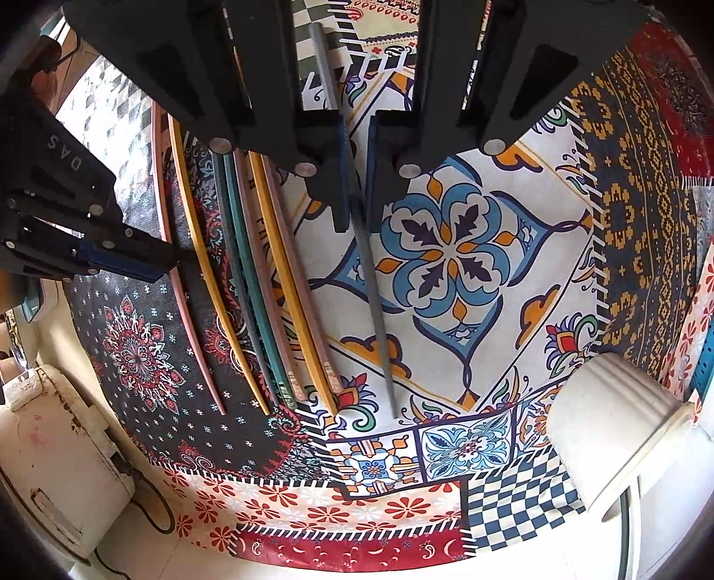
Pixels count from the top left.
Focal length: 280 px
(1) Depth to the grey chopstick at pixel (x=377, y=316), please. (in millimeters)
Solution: 139 millimeters.
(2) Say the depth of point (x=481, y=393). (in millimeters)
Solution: 146 millimeters.
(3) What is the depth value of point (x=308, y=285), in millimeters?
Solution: 138 millimeters.
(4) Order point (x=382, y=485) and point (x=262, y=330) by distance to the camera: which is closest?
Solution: Point (x=262, y=330).
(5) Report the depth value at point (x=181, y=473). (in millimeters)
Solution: 209 millimeters.
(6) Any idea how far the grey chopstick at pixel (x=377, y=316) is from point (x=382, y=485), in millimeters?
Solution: 141 millimeters.
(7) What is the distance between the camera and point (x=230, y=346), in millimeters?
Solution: 154 millimeters.
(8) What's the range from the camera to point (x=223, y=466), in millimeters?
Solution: 190 millimeters.
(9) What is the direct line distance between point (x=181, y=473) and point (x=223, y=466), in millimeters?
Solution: 89 millimeters.
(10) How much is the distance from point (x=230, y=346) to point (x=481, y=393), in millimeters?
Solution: 156 millimeters.
